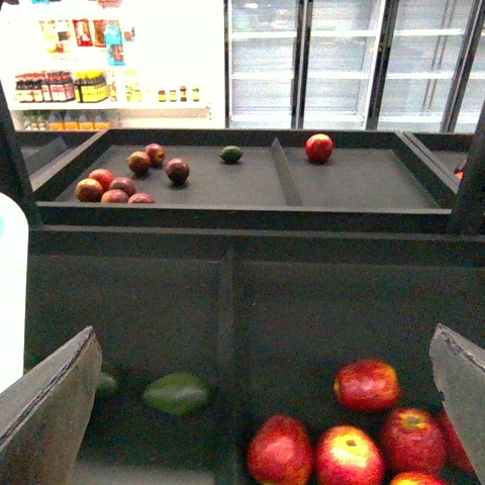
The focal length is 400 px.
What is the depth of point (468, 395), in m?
0.085
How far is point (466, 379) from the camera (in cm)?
8.5
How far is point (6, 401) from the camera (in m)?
0.072
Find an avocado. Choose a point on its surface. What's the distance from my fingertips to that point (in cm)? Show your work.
Where the fingertips would meet: at (255, 337), depth ≈ 10.0 cm
Avocado: at (177, 394), depth ≈ 57.1 cm
Ahead = object depth − fingertip depth = 57.1 − 10.0 = 47.1 cm
Right of the fingertips ≈ -7.3 cm
Down from the fingertips ≈ 18.7 cm
Straight-line distance = √(ahead² + right² + down²) = √(47.1² + (-7.3)² + 18.7²) = 51.2 cm
